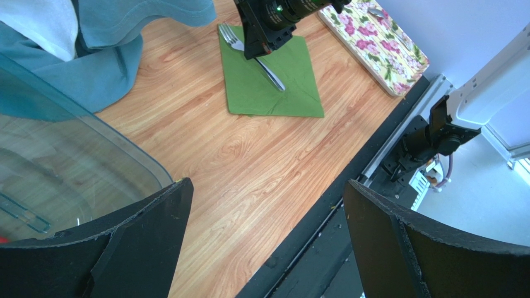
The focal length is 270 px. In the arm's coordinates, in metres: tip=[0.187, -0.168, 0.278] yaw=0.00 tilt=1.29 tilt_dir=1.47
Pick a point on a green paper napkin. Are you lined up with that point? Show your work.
Green paper napkin: at (256, 98)
Spot straight below the gripper: (204, 232)
Gap right in the picture ≈ 0.070 m
Gap up in the picture ≈ 0.241 m
Picture right, in the arm's axes = (cos(yaw), sin(yaw)) = (cos(0.00), sin(0.00)) = (1.000, 0.000)
Picture up, in the arm's axes = (-sin(yaw), cos(yaw)) = (0.000, 1.000)
Move = gap right × picture right + gap up × picture up = 0.070 × (1.000, 0.000) + 0.241 × (0.000, 1.000) = (0.070, 0.241) m
Goal = tip + move = (0.187, -0.168) + (0.070, 0.241) = (0.257, 0.073) m
Length of the move = √(0.070² + 0.241²) = 0.251 m
Lined up (within 0.02 m)? 0.251 ≥ 0.02, so no
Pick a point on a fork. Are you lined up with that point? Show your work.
Fork: at (234, 42)
Spot straight below the gripper: (204, 232)
Gap right in the picture ≈ 0.020 m
Gap up in the picture ≈ 0.359 m
Picture right, in the arm's axes = (cos(yaw), sin(yaw)) = (cos(0.00), sin(0.00)) = (1.000, 0.000)
Picture up, in the arm's axes = (-sin(yaw), cos(yaw)) = (0.000, 1.000)
Move = gap right × picture right + gap up × picture up = 0.020 × (1.000, 0.000) + 0.359 × (0.000, 1.000) = (0.020, 0.359) m
Goal = tip + move = (0.187, -0.168) + (0.020, 0.359) = (0.207, 0.191) m
Length of the move = √(0.020² + 0.359²) = 0.360 m
Lined up (within 0.02 m)? 0.360 ≥ 0.02, so no
